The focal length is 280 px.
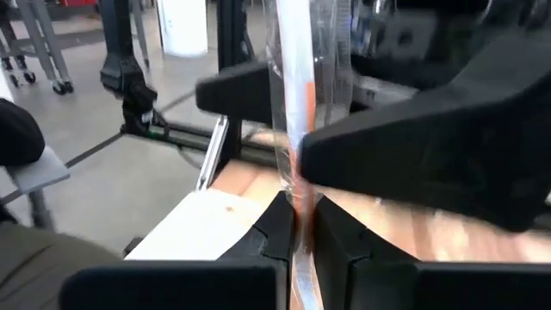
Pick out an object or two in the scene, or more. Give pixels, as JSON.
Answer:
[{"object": "clear wrapper", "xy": [297, 103]}]

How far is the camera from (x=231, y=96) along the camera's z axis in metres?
0.116

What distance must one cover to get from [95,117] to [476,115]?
9.368ft

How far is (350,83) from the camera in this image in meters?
0.141

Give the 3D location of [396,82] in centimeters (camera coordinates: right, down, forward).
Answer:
(5.9, -3.6, 13.5)

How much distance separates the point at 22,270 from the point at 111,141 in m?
1.789

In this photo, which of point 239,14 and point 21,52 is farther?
point 21,52

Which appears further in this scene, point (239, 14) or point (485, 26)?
point (239, 14)

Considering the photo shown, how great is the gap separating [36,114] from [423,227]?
3.016 meters

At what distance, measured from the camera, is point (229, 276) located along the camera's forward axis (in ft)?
0.113

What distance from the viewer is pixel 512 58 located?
0.080 meters

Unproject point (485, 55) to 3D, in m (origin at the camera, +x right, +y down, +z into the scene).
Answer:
(0.065, -0.031, 0.085)

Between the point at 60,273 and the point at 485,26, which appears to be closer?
the point at 485,26

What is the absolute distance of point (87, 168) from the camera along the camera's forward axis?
5.967 ft

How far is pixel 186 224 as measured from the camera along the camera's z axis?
0.362 meters

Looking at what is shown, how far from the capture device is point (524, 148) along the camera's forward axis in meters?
0.082

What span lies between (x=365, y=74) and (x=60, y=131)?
2.665m

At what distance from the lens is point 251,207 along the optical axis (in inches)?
15.05
